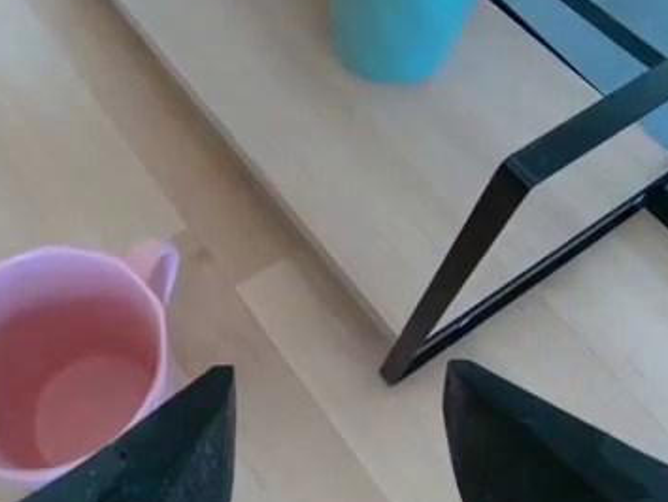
Operator: Distance, please: fingertips to the pink mug. Report lengths in cm. No need to be exact. Number only.
Robot: 23
